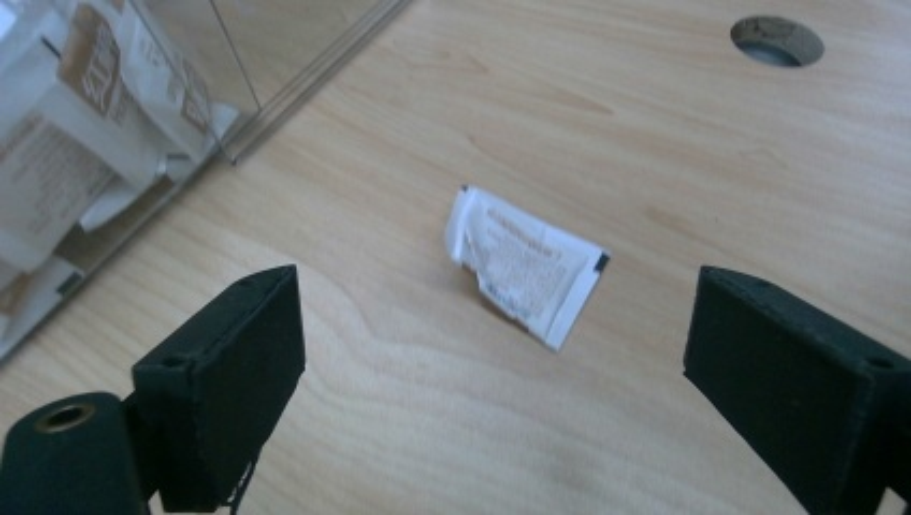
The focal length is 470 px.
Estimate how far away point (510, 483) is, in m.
0.151
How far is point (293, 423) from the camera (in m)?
0.162
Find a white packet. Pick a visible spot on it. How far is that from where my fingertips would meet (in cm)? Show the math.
Where the fingertips would meet: at (491, 284), depth ≈ 11.2 cm
White packet: at (536, 265), depth ≈ 18.7 cm
Forward = object depth − fingertip depth = 18.7 − 11.2 = 7.5 cm
Right of the fingertips ≈ 2.4 cm
Down from the fingertips ≈ -0.3 cm
Distance = √(forward² + right² + down²) = √(7.5² + 2.4² + (-0.3)²) = 7.9 cm
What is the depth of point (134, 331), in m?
0.181
